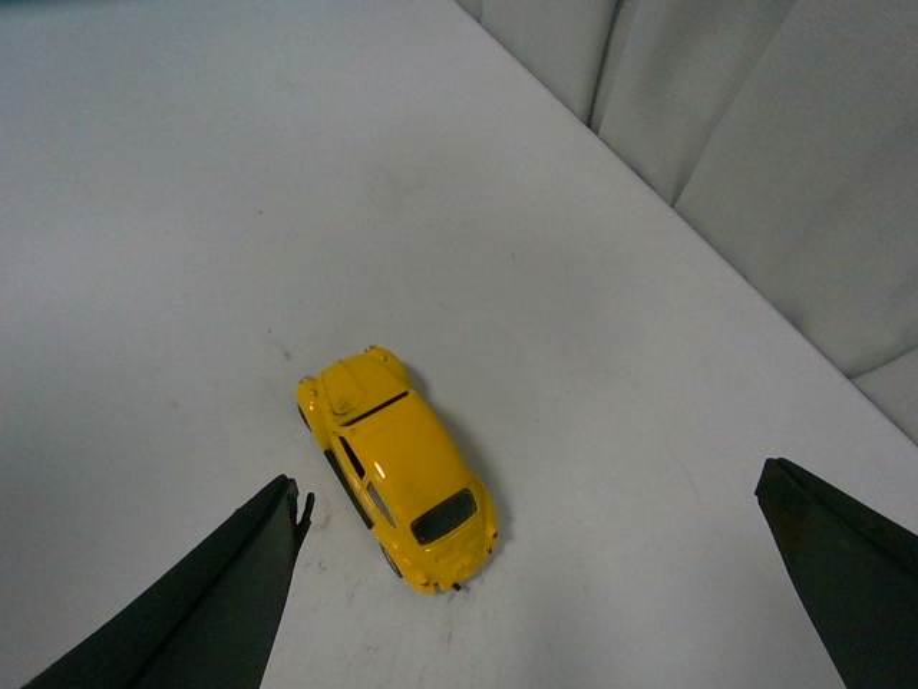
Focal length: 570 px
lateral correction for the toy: Left.
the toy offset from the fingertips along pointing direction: 8 cm.
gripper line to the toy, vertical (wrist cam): Down: 8 cm.
